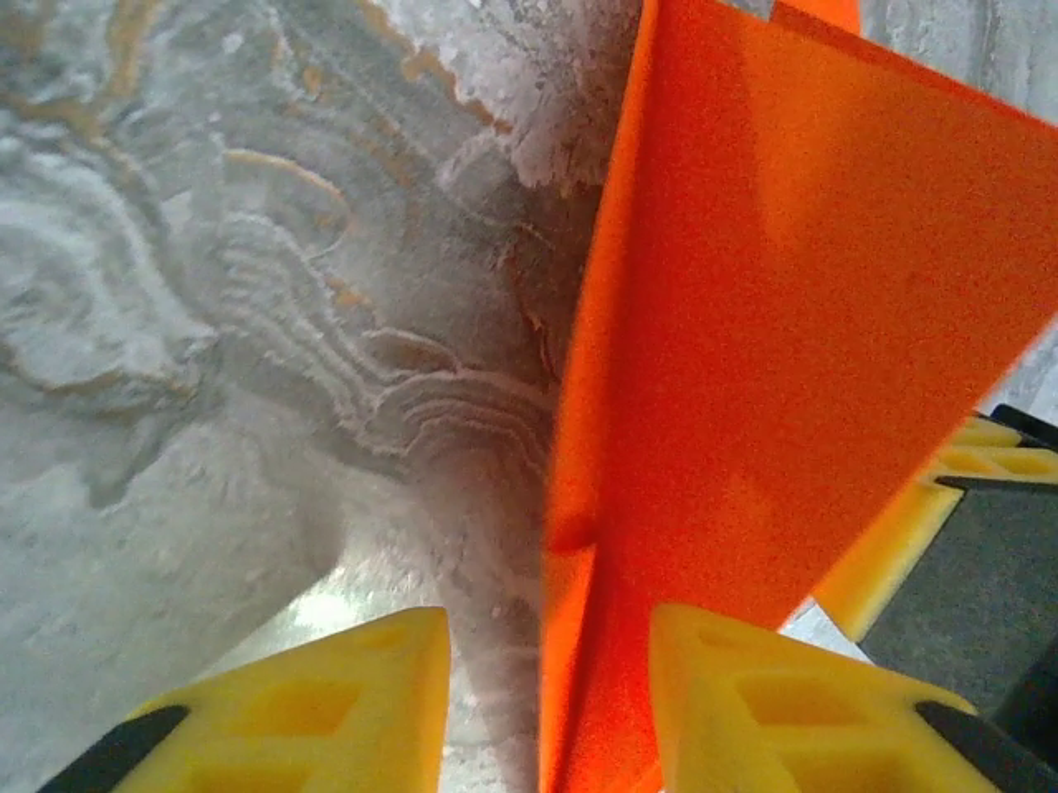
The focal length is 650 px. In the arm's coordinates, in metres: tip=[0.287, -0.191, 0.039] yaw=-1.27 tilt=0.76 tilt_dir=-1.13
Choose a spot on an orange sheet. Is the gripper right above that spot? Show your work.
Orange sheet: pixel (824, 265)
Spot straight below the gripper: (438, 562)
Offset right in the image ≈ 0.037 m
Offset up in the image ≈ 0.051 m
Image right, in the arm's axes = (cos(yaw), sin(yaw)) = (cos(-1.27), sin(-1.27)) = (0.296, -0.955)
Image up, in the arm's axes = (-sin(yaw), cos(yaw)) = (0.955, 0.296)
Move = offset right · image right + offset up · image up = 0.037 · (0.296, -0.955) + 0.051 · (0.955, 0.296) = (0.060, -0.020) m
Target = tip + move = (0.287, -0.191) + (0.060, -0.020) = (0.347, -0.211) m
Distance to move = √(0.060² + (-0.020)²) = 0.063 m
Lined up (within 0.02 m)? 0.063 ≥ 0.02, so no
